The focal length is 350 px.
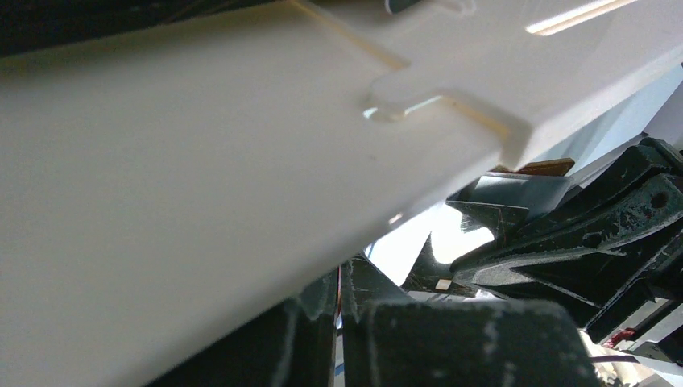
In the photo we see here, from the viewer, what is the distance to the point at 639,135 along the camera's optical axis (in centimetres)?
50.1

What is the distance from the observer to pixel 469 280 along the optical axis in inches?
8.51

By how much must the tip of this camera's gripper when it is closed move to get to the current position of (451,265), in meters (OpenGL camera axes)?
(0.070, -0.027, -0.071)

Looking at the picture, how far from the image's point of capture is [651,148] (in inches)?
6.85

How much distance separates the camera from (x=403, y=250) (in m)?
0.188

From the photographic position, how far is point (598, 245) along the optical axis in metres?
0.170

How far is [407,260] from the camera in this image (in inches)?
7.77

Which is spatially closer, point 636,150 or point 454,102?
point 454,102

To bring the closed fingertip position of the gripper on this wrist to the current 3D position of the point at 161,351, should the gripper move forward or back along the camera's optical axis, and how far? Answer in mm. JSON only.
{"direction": "back", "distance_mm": 118}

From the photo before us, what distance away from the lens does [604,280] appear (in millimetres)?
184

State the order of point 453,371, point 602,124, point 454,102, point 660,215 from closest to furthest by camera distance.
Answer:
1. point 453,371
2. point 454,102
3. point 660,215
4. point 602,124

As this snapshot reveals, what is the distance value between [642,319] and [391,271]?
130 mm

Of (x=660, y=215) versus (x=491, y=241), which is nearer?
(x=660, y=215)

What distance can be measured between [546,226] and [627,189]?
0.135 ft

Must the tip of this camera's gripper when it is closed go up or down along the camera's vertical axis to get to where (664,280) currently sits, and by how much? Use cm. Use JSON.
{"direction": "down", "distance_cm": 2.4}

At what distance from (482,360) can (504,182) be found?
0.171 metres

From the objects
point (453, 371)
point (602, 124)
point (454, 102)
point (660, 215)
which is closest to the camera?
point (453, 371)

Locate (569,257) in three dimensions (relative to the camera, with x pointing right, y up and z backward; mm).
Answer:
(121, -34, -184)

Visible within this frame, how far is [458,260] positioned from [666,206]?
10.3 centimetres

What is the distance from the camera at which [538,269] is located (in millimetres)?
196

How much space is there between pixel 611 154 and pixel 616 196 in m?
0.340

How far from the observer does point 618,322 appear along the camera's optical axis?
181mm

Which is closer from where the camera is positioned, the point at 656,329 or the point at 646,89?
the point at 656,329

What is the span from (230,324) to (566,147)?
335mm

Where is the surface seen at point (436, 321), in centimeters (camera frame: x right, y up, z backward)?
(0.9, -1.2, -3.3)

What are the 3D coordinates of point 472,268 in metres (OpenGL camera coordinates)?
(0.078, -0.045, -0.209)

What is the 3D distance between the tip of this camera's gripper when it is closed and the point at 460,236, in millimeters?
88
